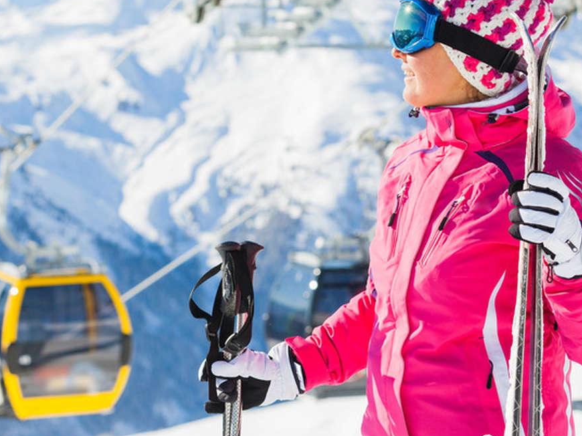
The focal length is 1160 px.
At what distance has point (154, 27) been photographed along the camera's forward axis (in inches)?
481

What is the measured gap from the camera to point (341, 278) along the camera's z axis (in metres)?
14.6

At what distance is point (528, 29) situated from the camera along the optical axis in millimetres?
2040

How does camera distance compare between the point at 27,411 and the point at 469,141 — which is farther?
the point at 27,411

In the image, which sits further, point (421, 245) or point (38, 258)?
point (38, 258)

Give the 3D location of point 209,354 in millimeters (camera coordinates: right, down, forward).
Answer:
(-160, 267, 2278)

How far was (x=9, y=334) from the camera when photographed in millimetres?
11600

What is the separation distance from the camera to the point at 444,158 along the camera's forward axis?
81.6 inches

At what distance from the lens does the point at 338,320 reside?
2.38 m

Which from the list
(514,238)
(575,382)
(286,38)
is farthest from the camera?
(575,382)

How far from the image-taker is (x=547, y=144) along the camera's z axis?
1949 millimetres

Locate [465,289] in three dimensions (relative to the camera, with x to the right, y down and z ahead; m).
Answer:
(0.29, 0.12, 1.95)

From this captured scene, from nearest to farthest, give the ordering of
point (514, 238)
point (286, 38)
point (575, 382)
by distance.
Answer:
point (514, 238)
point (286, 38)
point (575, 382)

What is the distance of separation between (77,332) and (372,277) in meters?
10.1

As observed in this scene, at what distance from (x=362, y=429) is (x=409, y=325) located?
1.03ft

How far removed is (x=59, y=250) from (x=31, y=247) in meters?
0.40

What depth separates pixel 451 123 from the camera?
202 centimetres

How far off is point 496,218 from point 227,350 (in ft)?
2.09

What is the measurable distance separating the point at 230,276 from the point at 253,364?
183mm

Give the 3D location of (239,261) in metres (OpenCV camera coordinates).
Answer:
(-0.10, 0.09, 2.28)

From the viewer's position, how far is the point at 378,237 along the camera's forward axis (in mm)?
2220

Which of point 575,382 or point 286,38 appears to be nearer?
point 286,38

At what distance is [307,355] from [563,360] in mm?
554
